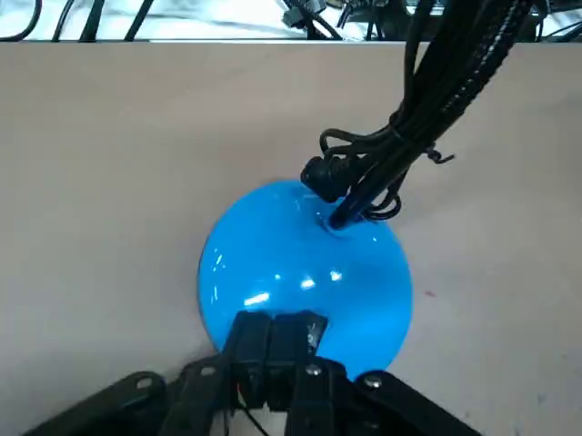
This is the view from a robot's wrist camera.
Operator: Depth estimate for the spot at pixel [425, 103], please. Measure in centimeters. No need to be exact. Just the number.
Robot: 13
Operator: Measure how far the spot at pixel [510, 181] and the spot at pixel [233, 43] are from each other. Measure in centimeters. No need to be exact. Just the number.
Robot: 27
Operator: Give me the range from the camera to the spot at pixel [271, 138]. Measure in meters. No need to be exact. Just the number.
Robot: 0.27
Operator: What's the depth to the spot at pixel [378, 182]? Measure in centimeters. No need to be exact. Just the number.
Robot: 17
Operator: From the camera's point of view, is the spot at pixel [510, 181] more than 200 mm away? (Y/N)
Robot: Y
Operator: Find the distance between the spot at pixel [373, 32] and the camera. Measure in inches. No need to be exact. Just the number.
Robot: 14
